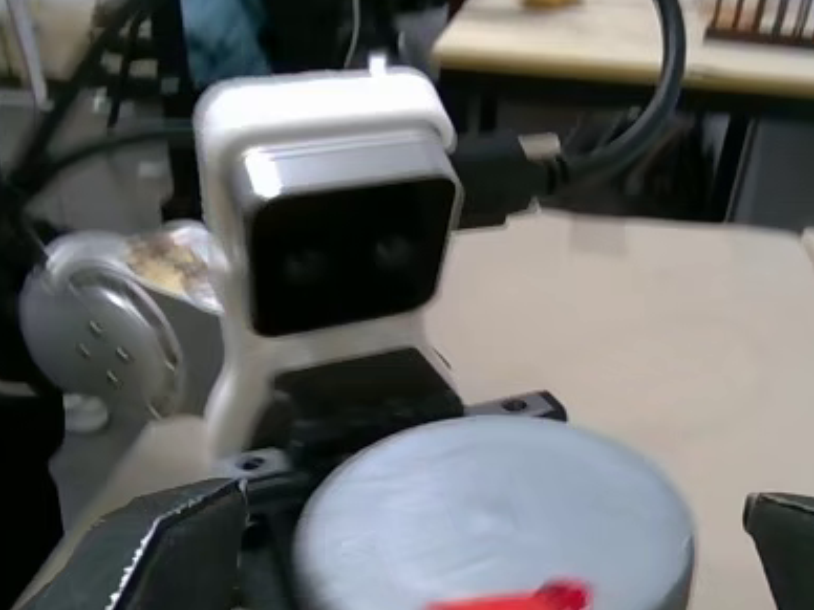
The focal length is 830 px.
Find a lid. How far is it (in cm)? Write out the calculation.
Location: (496, 556)
Edges: (296, 562), (691, 562)
Span in pixels = 691 - 296 = 395 px
Actual span ≈ 4.9 cm
Depth = focal length * actual span / span in pixels = 830 * 4.9 / 395 = 10.3 cm
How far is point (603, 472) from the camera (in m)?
0.11
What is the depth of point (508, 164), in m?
0.17
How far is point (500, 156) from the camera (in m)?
0.17
